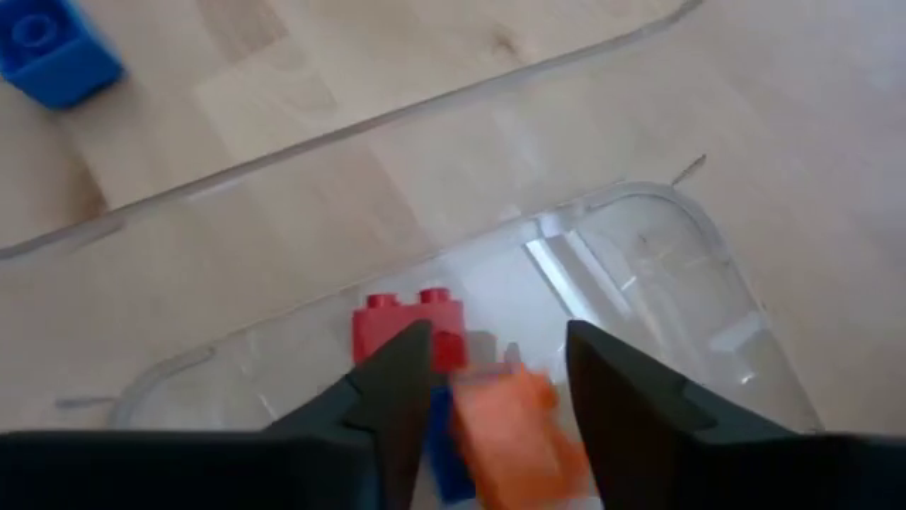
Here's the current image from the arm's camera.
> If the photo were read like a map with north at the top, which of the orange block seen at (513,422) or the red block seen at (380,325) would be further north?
The red block.
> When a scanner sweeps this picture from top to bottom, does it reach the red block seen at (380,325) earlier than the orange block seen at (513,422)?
Yes.
